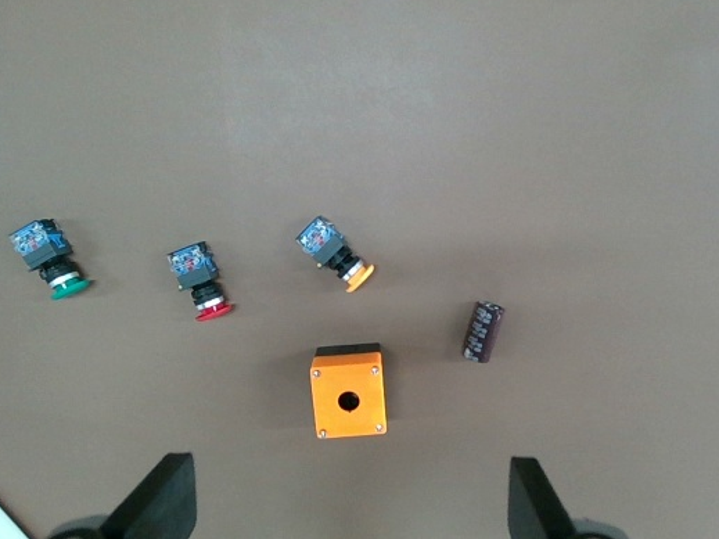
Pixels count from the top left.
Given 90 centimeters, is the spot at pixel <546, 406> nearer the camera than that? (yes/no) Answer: yes
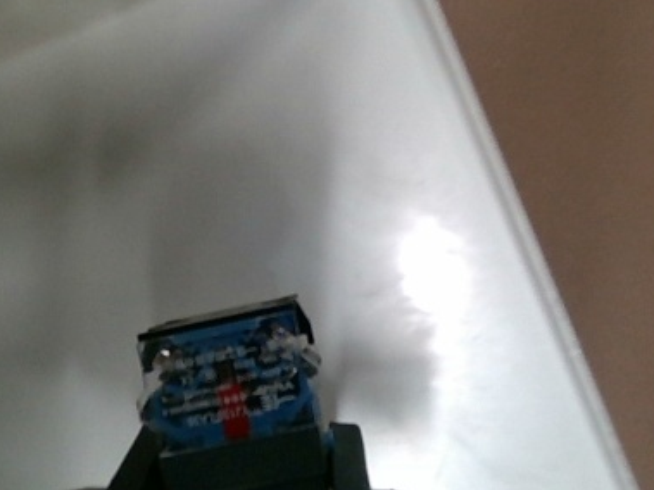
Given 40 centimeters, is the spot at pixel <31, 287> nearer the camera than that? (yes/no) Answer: yes
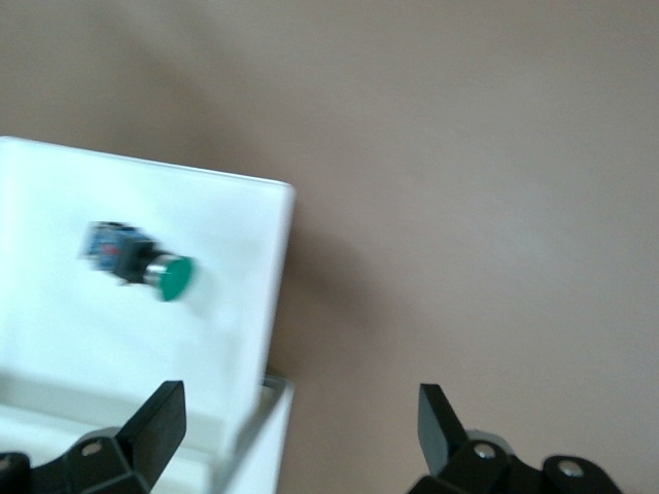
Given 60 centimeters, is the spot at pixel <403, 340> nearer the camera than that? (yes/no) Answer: yes
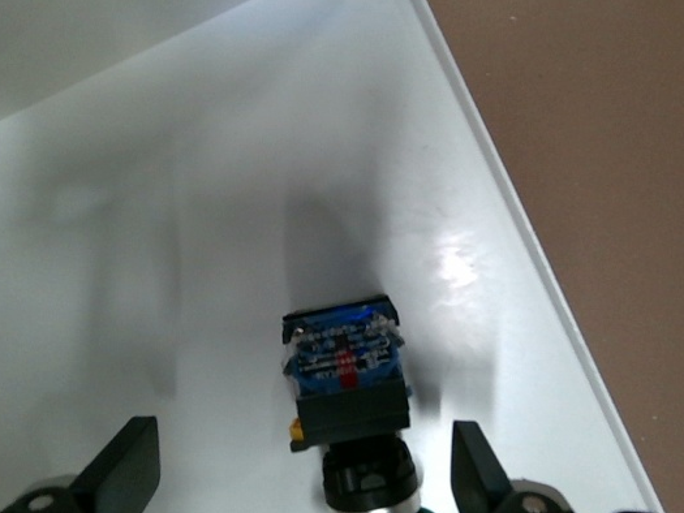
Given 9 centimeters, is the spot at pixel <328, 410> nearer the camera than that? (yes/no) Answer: no
